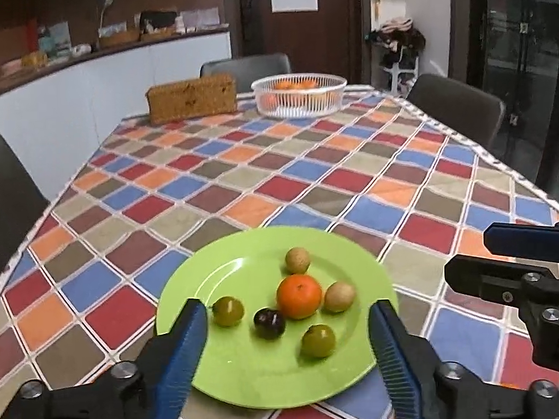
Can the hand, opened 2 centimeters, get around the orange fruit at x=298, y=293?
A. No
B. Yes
A. No
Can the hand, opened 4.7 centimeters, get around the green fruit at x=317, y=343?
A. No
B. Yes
B. Yes
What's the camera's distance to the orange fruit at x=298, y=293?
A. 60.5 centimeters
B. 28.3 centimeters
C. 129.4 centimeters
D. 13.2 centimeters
B. 28.3 centimeters
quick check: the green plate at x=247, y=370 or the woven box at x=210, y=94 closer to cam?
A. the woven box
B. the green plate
B. the green plate
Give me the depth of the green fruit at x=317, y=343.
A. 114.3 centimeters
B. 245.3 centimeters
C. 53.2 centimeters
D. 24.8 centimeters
D. 24.8 centimeters
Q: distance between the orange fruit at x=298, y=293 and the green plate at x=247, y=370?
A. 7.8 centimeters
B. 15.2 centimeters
A. 7.8 centimeters
